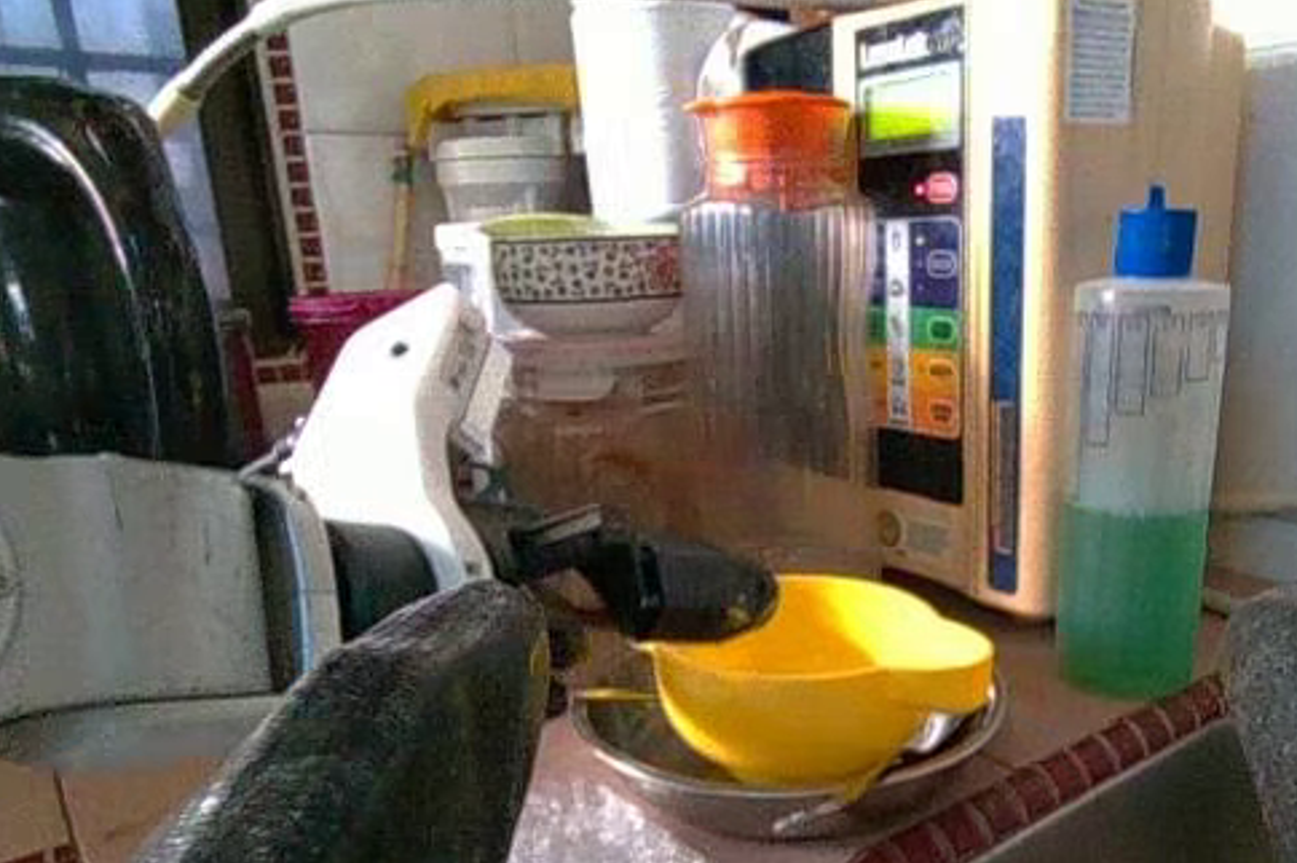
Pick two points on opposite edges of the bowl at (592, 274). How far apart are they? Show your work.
Actual size: about 9.3 cm
Edge pixels: (494, 274), (679, 274)
Size in pixels = 679 - 494 = 185 px
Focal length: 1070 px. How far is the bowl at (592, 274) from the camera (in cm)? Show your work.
Distance from the camera = focal length * actual size / size in pixels = 1070 * 9.3 / 185 = 53.8 cm
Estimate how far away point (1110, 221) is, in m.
0.46
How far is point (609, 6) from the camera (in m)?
0.66
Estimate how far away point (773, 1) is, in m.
0.53
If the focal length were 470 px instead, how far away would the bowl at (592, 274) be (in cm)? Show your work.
Distance from the camera = focal length * actual size / size in pixels = 470 * 9.3 / 185 = 23.6 cm
